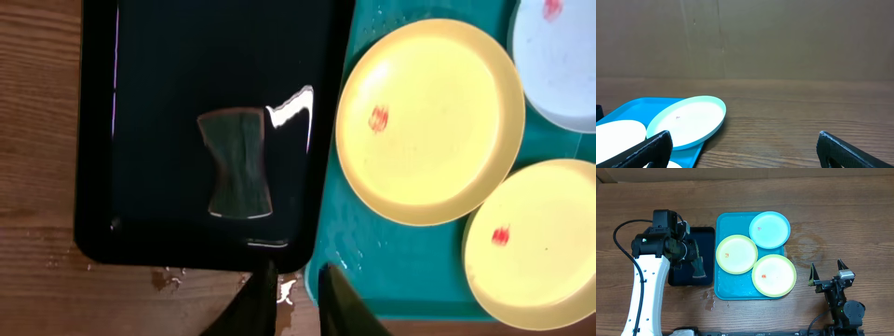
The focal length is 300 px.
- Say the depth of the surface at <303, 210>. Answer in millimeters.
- 286 mm
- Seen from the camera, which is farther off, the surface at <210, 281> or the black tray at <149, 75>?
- the surface at <210, 281>
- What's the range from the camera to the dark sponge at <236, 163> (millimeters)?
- 249 mm
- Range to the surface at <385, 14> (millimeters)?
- 268 mm
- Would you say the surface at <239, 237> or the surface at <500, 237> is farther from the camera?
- the surface at <500, 237>
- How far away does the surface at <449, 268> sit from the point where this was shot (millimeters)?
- 329 mm
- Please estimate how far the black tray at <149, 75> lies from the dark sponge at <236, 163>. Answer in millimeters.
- 102 mm
